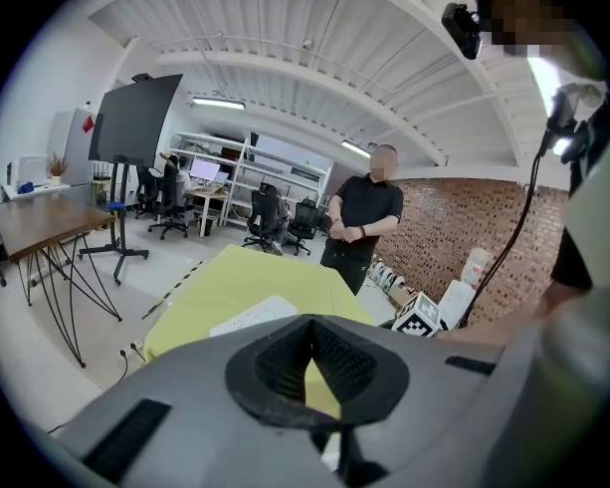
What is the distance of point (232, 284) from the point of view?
17.24 inches

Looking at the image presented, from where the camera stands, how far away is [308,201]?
3.226 m

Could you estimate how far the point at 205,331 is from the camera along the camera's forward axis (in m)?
0.257

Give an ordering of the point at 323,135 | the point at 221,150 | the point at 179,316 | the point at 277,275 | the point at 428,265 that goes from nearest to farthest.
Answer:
the point at 179,316
the point at 277,275
the point at 428,265
the point at 323,135
the point at 221,150

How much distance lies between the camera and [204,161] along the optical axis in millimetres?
2414

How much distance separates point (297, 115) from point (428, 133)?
2649 mm

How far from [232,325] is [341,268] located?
2.825ft

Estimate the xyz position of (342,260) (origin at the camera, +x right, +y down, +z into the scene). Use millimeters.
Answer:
(262, 114, 1017)

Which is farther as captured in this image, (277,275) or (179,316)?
(277,275)

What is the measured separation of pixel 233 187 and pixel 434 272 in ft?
13.394

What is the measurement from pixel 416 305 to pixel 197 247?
2414 millimetres

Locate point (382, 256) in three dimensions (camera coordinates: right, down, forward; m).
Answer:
(1.813, 0.291, 3.263)

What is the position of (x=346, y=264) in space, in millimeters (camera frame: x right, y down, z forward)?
(288, 141, 1008)

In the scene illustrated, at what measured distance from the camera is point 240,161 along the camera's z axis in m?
2.774

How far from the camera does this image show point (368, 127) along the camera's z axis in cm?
238.0

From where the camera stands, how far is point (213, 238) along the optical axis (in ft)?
7.677

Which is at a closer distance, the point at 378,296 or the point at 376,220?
the point at 376,220

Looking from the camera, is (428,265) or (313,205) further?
(313,205)

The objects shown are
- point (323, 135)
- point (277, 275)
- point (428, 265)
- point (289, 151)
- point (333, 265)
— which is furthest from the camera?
point (289, 151)

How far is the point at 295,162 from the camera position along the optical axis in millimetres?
3168

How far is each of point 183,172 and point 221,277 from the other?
89.56 inches

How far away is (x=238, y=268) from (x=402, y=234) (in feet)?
10.768

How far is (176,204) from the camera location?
1.735m
